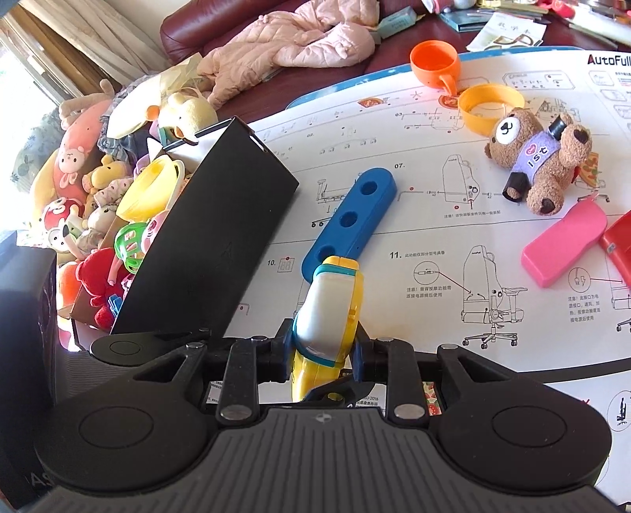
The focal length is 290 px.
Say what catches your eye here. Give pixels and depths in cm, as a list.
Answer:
- yellow star toy (329,315): 11.0 cm
- dark red leather sofa (185,28): 85.1 cm

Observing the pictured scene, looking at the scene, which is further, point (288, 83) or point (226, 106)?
point (226, 106)

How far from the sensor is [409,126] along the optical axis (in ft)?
1.062

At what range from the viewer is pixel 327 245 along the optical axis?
26.5 centimetres

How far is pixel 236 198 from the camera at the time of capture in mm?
278

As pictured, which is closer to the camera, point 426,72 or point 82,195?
point 426,72

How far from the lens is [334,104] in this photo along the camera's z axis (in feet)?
1.392

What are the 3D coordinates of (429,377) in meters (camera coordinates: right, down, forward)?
(0.034, 0.039, 0.085)

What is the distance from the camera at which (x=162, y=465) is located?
36 mm

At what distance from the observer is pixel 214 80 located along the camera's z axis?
2.329 feet

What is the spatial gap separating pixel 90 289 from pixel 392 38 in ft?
2.778

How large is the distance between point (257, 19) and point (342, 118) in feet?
2.294

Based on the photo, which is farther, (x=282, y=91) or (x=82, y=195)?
(x=82, y=195)

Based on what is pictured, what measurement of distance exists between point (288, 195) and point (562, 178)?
281 mm

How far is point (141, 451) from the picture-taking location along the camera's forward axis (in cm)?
3.8

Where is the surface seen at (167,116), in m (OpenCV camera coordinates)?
(-0.387, -0.343, 0.596)

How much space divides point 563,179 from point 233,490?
269 mm

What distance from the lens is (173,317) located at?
24.2 cm
